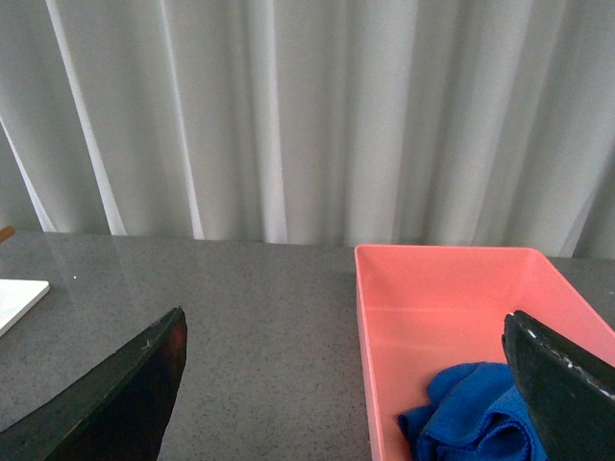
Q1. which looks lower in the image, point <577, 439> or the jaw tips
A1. Point <577, 439>.

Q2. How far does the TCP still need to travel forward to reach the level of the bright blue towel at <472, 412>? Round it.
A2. 0.14m.

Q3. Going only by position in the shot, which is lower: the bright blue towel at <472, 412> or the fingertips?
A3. The bright blue towel at <472, 412>.

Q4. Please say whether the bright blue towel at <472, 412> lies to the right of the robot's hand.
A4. Yep.

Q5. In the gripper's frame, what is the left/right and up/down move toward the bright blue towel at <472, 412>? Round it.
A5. Right by 0.14m; down by 0.24m.

